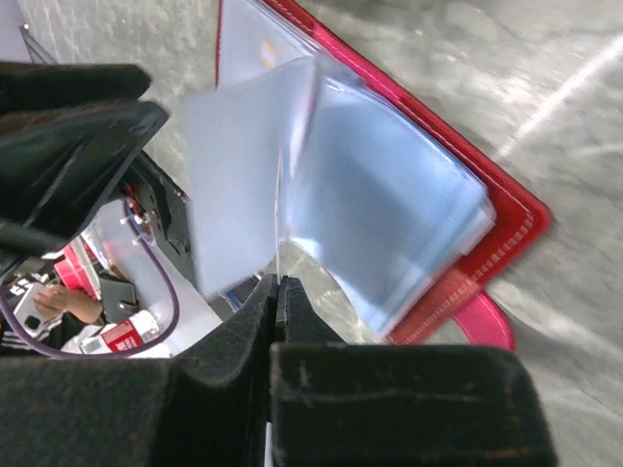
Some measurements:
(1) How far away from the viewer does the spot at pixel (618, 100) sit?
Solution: About 94 millimetres.
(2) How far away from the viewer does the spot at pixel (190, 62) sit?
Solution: About 237 millimetres.
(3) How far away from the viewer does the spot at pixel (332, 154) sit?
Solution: About 169 millimetres.
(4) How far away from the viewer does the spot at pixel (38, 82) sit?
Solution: About 180 millimetres.
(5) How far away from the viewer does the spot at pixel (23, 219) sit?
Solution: About 182 millimetres.
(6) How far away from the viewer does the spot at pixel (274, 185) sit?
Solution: About 187 millimetres.
